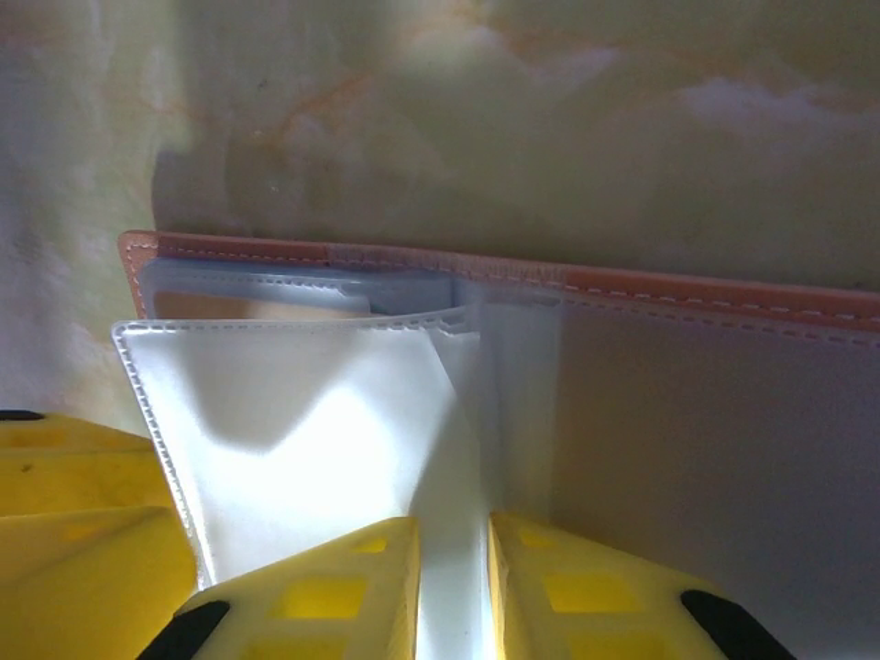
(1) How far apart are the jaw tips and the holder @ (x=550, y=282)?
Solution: 0.048 metres, roughly.
